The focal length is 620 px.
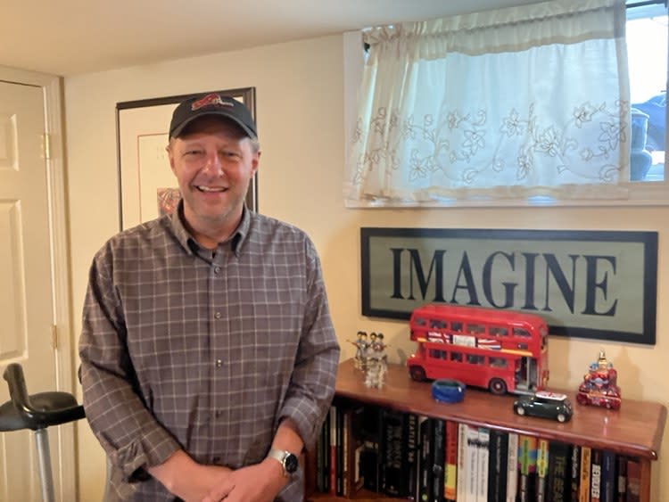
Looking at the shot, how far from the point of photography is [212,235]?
1434 mm

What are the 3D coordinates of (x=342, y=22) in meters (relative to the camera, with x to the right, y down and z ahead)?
(0.03, -0.70, 1.92)

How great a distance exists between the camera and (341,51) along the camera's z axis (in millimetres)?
2059

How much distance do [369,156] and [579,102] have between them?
24.5 inches

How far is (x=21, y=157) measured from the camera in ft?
8.62

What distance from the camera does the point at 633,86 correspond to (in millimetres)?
1712

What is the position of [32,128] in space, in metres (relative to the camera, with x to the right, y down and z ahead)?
(-1.28, -0.52, 2.65)

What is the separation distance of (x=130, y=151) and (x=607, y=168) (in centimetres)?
183

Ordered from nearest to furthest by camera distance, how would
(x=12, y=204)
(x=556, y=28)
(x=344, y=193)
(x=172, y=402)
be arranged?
(x=172, y=402)
(x=556, y=28)
(x=344, y=193)
(x=12, y=204)

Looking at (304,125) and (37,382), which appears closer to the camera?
(304,125)

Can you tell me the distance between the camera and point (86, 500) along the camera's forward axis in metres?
2.89

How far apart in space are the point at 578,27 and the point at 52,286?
2325mm

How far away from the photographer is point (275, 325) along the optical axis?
4.67 ft

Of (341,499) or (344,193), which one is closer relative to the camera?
(341,499)

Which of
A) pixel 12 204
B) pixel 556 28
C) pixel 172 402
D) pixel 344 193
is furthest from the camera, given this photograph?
pixel 12 204

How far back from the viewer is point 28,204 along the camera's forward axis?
8.77ft

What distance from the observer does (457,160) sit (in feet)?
5.98

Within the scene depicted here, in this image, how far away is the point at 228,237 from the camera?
4.73ft

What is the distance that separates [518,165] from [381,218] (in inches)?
18.9

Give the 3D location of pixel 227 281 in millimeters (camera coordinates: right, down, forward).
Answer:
(-242, 68, 1405)

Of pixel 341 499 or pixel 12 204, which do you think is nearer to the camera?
pixel 341 499

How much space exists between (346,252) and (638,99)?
3.22ft

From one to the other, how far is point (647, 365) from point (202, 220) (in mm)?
1210
